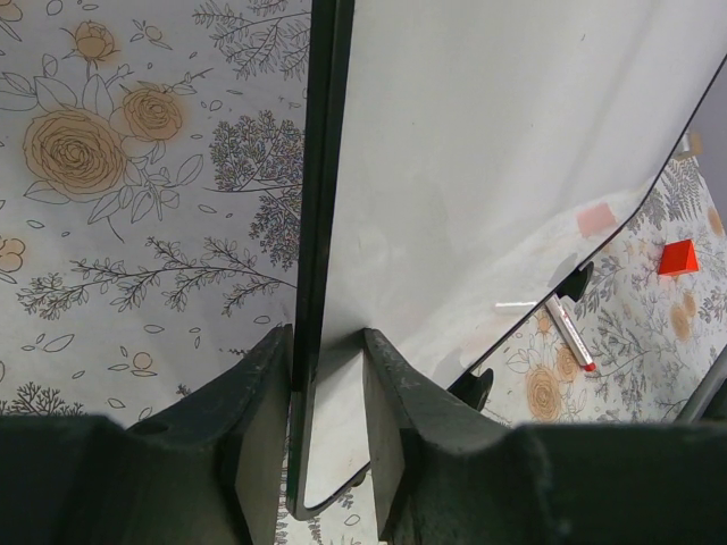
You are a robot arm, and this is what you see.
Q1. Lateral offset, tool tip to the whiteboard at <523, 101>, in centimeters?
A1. 6.2 centimeters right, approximately.

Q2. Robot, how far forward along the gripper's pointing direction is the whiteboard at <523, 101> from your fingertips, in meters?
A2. 0.060 meters in the pointing direction.

